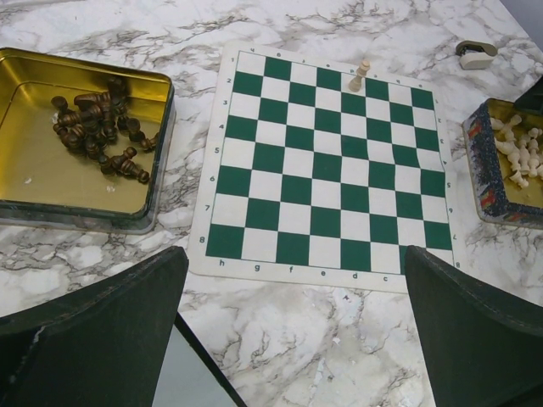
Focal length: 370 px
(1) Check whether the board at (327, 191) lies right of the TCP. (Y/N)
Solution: Y
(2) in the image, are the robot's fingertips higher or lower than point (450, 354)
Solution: higher
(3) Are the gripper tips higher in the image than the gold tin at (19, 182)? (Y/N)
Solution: N
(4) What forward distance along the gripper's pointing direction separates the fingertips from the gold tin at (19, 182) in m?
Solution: 0.176
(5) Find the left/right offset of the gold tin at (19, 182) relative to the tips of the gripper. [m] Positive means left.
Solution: 0.286
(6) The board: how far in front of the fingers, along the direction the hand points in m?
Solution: 0.225
